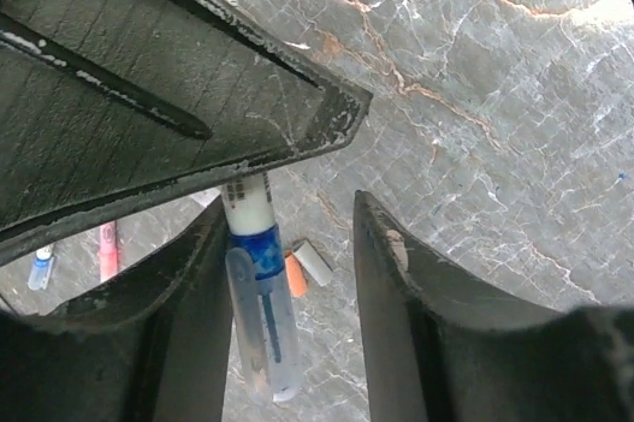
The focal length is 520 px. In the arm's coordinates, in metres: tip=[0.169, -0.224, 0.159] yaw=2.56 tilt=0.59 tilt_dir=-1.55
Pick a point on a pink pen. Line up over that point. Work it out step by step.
Pink pen: at (105, 248)
Going straight down, the gripper lands at: (296, 201)
Error right in the picture ≈ -0.209 m
Error up in the picture ≈ -0.158 m
Picture right, in the arm's axes = (cos(yaw), sin(yaw)) = (cos(2.56), sin(2.56)) = (-0.836, 0.549)
Picture up, in the arm's axes = (-sin(yaw), cos(yaw)) = (-0.549, -0.836)
Move = error right × picture right + error up × picture up = -0.209 × (-0.836, 0.549) + (-0.158) × (-0.549, -0.836) = (0.261, 0.017) m
Target = tip + move = (0.169, -0.224) + (0.261, 0.017) = (0.430, -0.207) m
Distance to move = √(0.261² + 0.017²) = 0.262 m
Lined up before the move (within 0.02 m)? 0.262 ≥ 0.02, so no
